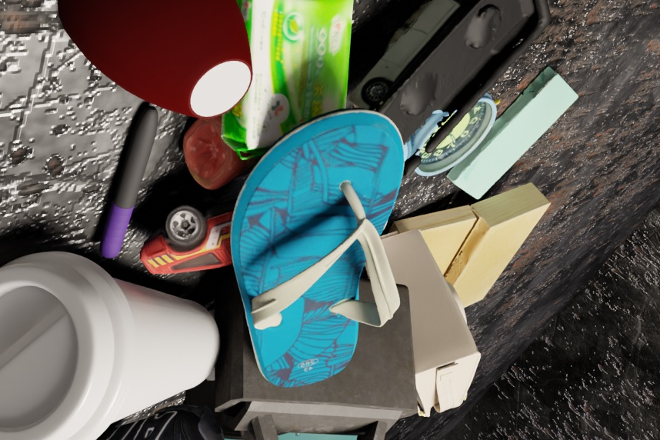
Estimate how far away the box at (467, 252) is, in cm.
102.7
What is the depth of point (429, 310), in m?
0.81
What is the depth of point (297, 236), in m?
0.48
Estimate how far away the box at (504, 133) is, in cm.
92.3
